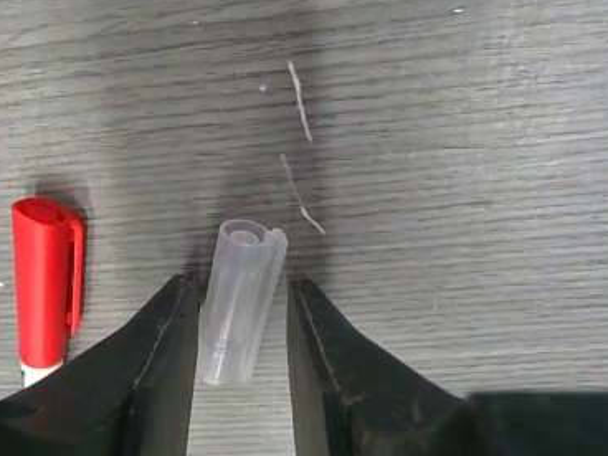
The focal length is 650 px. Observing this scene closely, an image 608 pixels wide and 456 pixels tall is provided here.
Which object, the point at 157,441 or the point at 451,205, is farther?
the point at 451,205

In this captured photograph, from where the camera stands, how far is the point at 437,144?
0.13m

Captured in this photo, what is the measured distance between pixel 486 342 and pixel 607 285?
29 mm

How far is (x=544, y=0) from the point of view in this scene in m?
0.12

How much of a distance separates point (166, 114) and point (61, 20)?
2.7 centimetres

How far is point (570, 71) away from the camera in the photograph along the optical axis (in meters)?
0.13

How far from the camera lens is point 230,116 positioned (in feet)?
0.43

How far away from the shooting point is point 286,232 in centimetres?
14.3

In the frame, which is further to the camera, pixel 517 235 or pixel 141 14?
pixel 517 235

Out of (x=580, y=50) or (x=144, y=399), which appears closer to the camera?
(x=144, y=399)

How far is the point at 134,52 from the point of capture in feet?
0.41

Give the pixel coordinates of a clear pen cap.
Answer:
(242, 299)

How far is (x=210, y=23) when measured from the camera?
0.12 meters

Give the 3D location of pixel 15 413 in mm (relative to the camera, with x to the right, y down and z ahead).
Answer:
(-32, 21, 71)

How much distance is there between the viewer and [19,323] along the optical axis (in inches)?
5.76

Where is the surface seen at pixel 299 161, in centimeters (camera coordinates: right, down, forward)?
(-0.1, -1.4, 13.5)

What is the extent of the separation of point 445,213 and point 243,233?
0.142 feet

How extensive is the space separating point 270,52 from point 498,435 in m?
0.10
